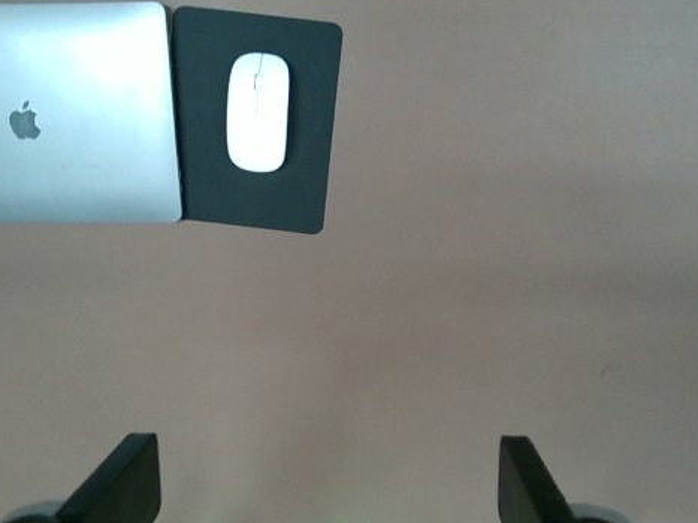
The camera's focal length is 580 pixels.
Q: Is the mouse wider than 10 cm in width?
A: no
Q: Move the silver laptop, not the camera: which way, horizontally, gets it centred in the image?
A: right
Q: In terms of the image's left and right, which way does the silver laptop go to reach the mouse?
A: right
